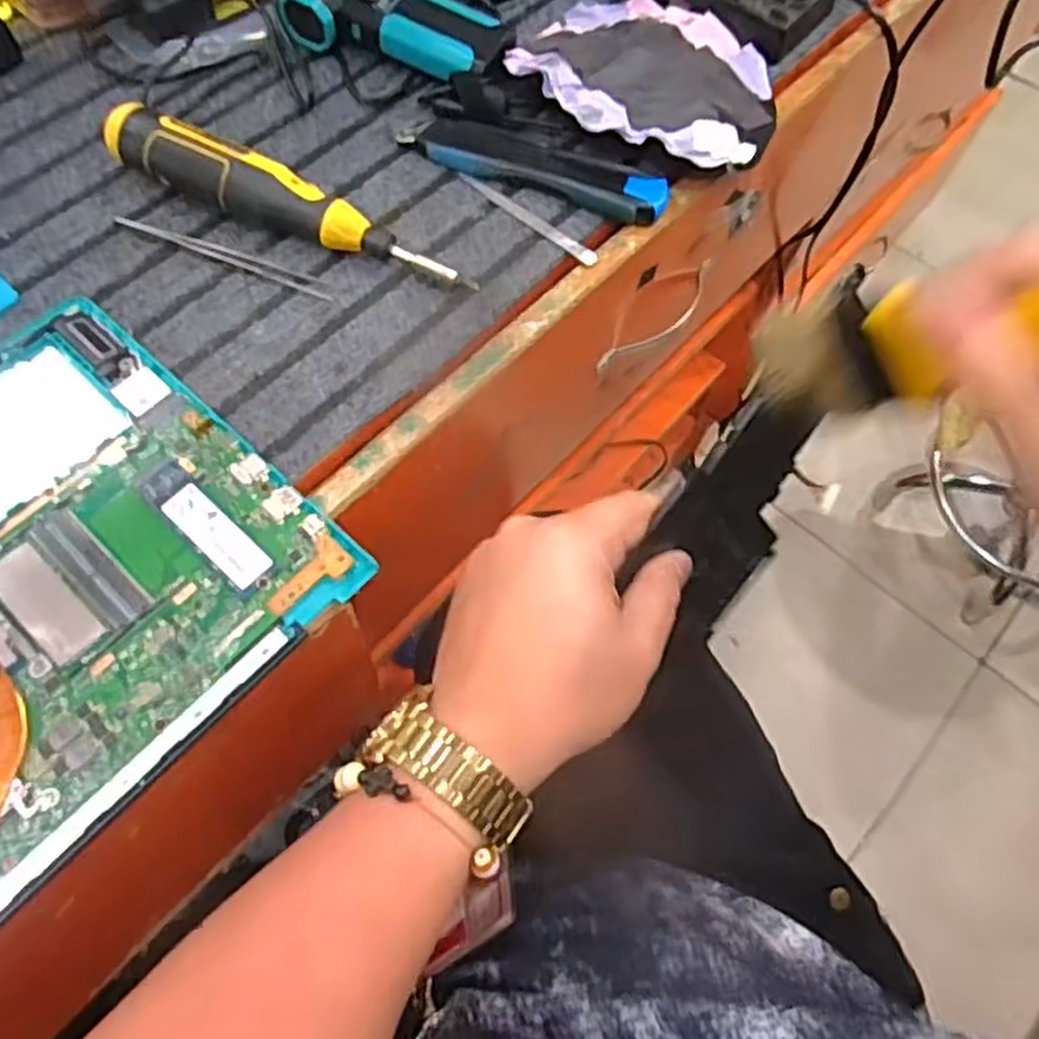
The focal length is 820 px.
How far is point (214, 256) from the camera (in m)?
0.455
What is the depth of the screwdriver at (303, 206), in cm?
45.1
